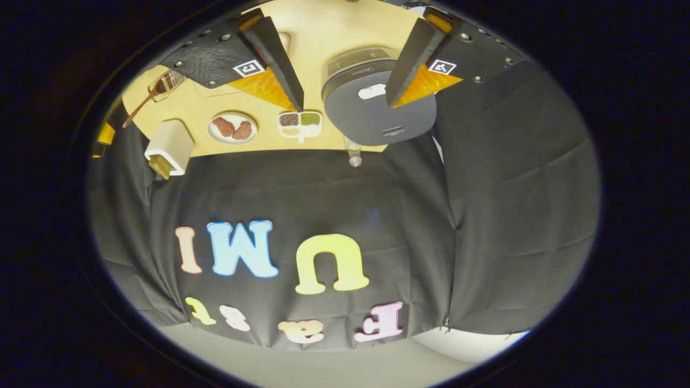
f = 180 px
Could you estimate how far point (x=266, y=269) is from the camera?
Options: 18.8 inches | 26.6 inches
26.6 inches
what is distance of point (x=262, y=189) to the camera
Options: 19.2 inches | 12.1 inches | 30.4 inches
30.4 inches
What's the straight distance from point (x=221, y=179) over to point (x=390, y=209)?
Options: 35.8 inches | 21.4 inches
35.8 inches
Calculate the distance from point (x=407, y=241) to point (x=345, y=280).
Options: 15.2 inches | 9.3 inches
15.2 inches
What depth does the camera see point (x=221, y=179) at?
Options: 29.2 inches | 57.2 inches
29.2 inches
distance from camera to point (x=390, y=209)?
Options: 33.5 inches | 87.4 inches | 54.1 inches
33.5 inches
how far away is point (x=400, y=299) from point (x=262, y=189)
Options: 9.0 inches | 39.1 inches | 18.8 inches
39.1 inches
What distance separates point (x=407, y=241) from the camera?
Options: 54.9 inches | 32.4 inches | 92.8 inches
32.4 inches
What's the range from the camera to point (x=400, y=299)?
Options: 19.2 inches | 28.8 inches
28.8 inches
